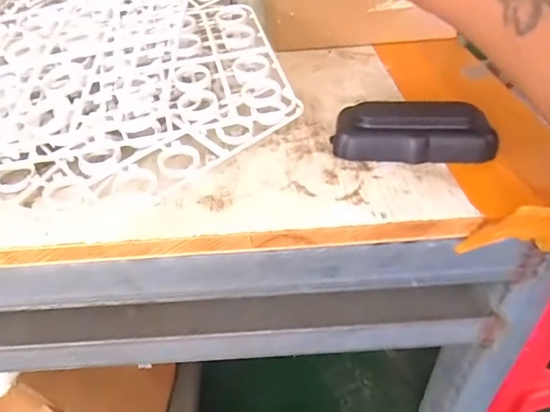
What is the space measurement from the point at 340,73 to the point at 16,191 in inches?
11.42

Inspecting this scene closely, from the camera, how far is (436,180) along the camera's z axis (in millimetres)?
279

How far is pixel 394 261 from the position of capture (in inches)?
11.14

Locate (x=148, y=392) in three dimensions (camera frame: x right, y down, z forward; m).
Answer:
(-0.208, 0.305, 0.709)

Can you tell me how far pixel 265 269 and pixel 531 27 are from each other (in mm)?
210

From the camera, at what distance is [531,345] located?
28.28 inches

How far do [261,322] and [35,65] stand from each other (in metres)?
0.247

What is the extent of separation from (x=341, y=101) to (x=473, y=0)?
0.423 ft

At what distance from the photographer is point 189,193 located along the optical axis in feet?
0.922

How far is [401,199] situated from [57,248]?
206 millimetres

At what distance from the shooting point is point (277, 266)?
284 mm

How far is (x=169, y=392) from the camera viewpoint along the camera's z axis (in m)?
0.762

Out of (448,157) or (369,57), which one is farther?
(369,57)

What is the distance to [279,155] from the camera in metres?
0.309

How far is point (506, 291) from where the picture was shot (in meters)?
0.316

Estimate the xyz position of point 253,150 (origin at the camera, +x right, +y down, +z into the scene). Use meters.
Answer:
(-0.015, -0.041, 0.318)

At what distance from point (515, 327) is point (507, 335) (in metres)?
0.011

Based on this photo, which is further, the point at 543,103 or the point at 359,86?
the point at 359,86

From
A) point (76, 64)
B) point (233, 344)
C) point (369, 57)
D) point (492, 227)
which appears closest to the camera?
point (492, 227)

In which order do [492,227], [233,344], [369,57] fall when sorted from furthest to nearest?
[369,57] > [233,344] > [492,227]

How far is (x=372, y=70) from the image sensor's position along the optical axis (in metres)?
0.412

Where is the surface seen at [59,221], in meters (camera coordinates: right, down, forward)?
(-0.132, 0.010, 0.265)

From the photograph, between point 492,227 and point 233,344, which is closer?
point 492,227
